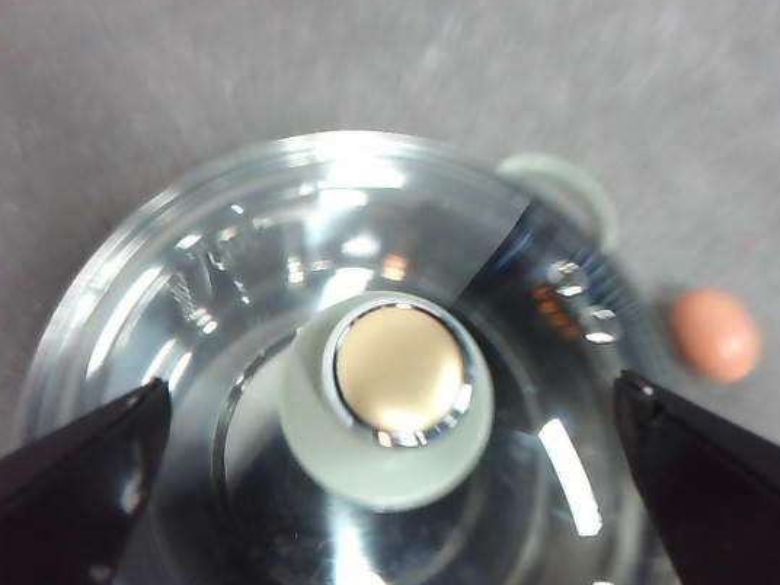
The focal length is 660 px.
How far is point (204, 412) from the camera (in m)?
0.31
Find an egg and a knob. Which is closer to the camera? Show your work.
Egg: at (715, 335), depth ≈ 39.7 cm
Knob: at (399, 395), depth ≈ 19.3 cm
Compare the depths: 19.3 < 39.7
Closer to the camera: knob
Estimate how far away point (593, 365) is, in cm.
28.8
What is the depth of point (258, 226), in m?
0.28
